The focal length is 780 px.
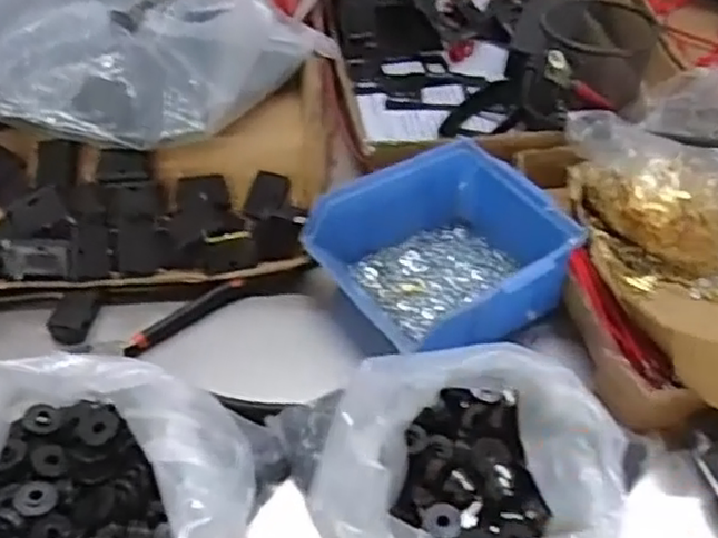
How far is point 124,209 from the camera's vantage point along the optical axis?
52.2 cm

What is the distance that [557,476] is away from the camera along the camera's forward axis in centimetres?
38.2

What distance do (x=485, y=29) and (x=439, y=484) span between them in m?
0.505

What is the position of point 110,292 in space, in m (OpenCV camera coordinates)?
(-0.160, 0.016, 0.516)

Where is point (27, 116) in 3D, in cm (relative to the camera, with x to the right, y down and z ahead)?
(-20.8, -9.6, 50.4)

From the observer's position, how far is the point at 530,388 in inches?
15.60

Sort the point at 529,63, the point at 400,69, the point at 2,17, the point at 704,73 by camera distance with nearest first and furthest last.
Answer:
the point at 2,17 < the point at 704,73 < the point at 529,63 < the point at 400,69

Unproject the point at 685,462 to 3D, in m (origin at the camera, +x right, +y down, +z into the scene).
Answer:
(0.179, 0.107, 0.420)

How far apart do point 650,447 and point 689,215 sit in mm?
160

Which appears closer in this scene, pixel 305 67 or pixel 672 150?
pixel 672 150

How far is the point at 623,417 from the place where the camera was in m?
0.430

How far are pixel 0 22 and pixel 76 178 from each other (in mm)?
106

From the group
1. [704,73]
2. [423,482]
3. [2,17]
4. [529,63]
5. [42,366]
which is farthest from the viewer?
[529,63]

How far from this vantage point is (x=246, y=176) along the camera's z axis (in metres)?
0.547

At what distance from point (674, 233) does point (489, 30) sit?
346mm

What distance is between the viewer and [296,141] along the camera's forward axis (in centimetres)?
56.8

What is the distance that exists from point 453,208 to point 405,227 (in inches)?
1.55

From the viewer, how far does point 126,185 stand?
0.532 metres

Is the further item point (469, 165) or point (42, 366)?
point (469, 165)

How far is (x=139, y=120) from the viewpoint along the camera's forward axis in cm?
51.5

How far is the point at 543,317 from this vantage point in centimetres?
49.9

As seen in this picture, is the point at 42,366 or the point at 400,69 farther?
the point at 400,69

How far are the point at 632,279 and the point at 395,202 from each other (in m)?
0.164
